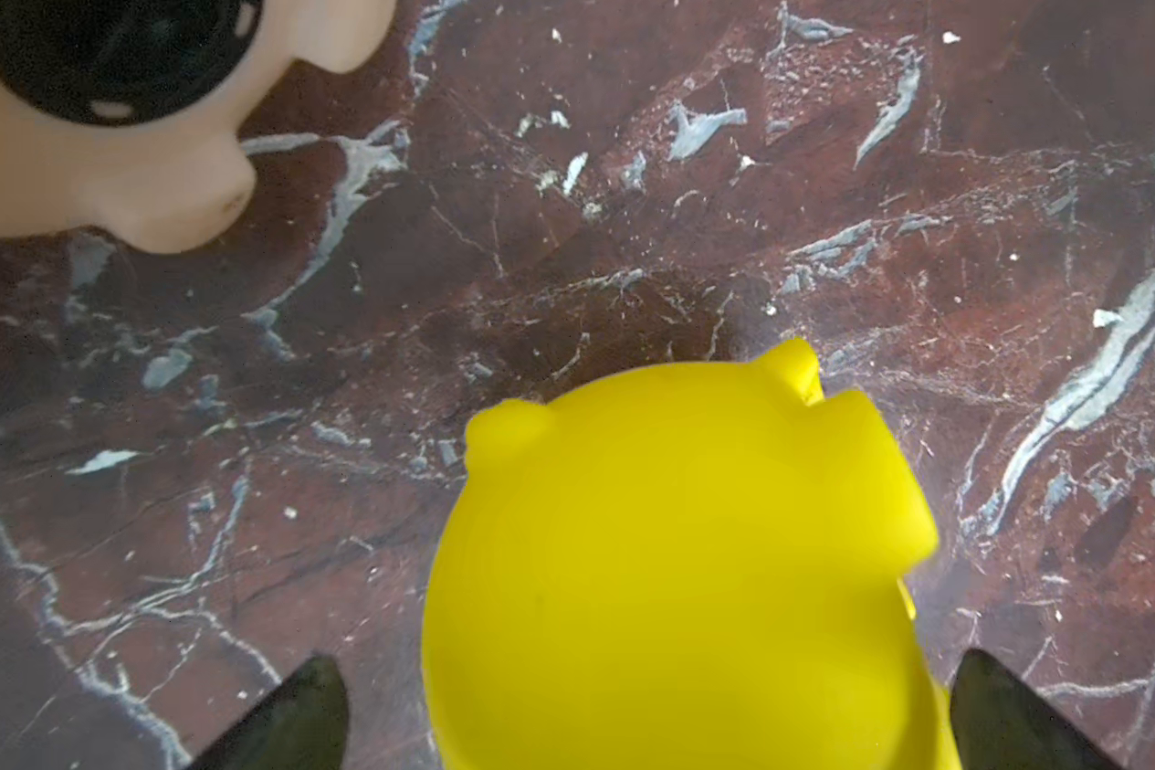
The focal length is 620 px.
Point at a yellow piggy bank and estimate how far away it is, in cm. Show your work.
Location: (673, 571)
Opposite edges: (422, 665), (913, 603)
Size in pixels = √((913 - 422)² + (665 - 603)²) = 495 px
Real size ≈ 8.2 cm
Distance = focal length × real size / size in pixels = 620 × 8.2 / 495 = 10.3 cm
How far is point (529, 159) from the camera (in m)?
0.173
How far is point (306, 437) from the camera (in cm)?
16.9
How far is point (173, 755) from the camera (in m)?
0.168
